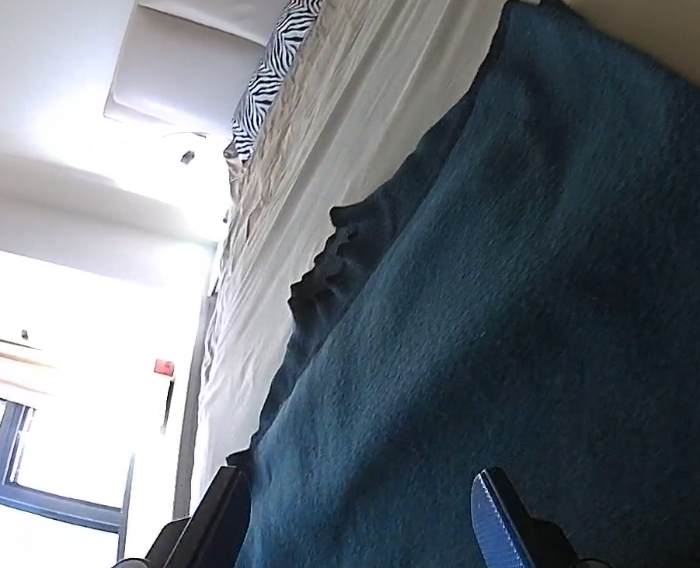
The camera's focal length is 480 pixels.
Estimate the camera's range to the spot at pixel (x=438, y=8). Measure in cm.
Close to 34.9 cm.
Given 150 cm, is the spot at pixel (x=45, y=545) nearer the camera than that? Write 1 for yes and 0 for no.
0
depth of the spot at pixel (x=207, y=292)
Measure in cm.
It's about 222.3 cm away.
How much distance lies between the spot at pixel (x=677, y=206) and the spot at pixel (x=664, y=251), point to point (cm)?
That's roughly 1.4 cm.
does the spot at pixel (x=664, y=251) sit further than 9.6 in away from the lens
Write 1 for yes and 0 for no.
0
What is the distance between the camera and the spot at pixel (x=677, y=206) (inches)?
Roughly 4.5 in from the viewpoint.
